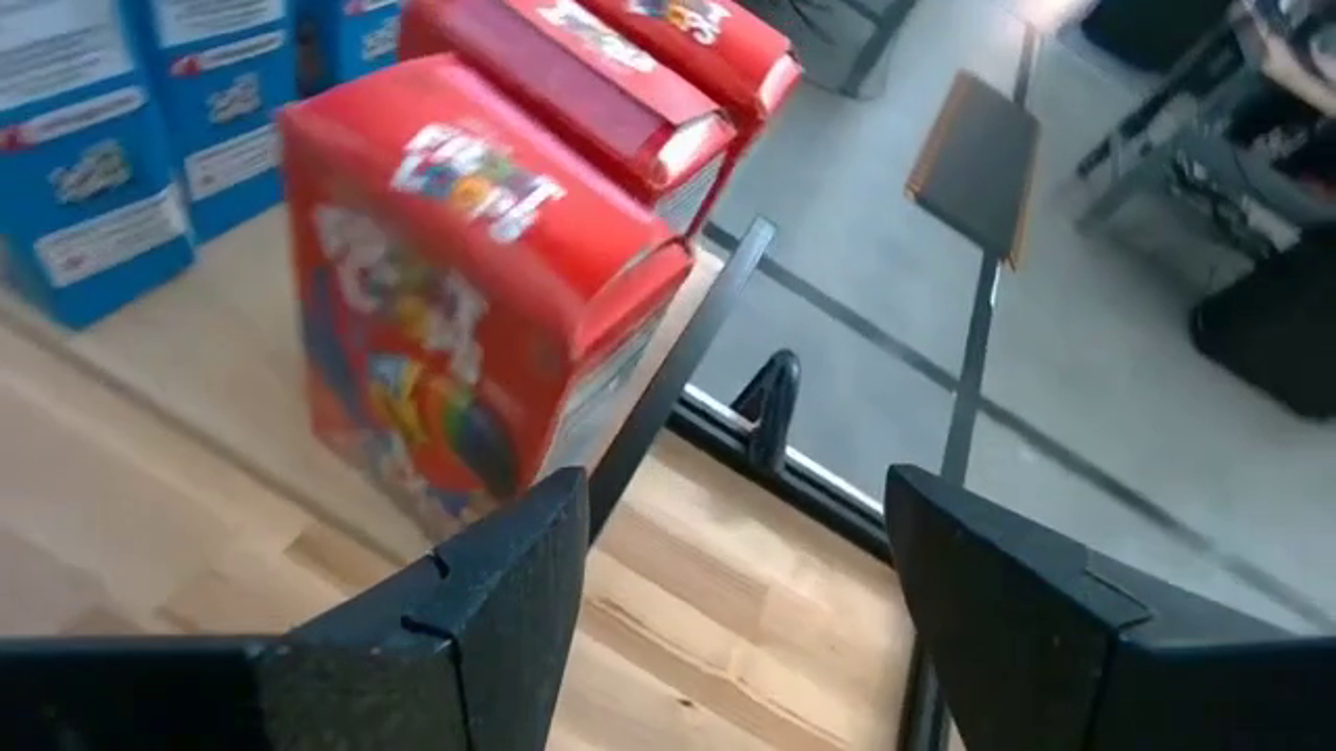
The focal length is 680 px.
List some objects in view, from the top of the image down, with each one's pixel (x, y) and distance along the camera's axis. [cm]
1. blue box: [220, 71], 19.3 cm
2. red cereal box: [656, 134], 15.1 cm
3. blue box: [92, 215], 18.0 cm
4. red cereal box: [476, 297], 12.4 cm
5. black office chair: [1274, 328], 250.5 cm

